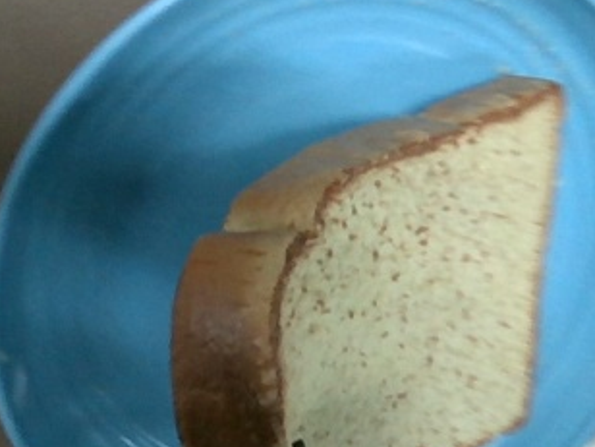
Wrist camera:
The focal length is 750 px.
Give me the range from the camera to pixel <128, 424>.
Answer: Roughly 0.221m.
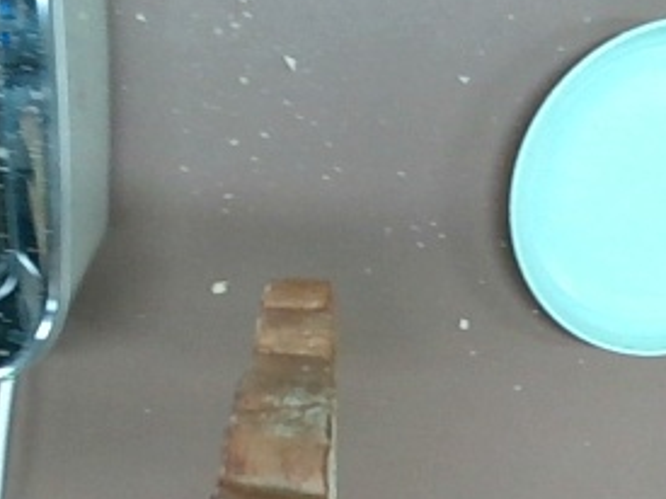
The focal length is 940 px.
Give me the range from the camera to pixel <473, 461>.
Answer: Roughly 0.608m.
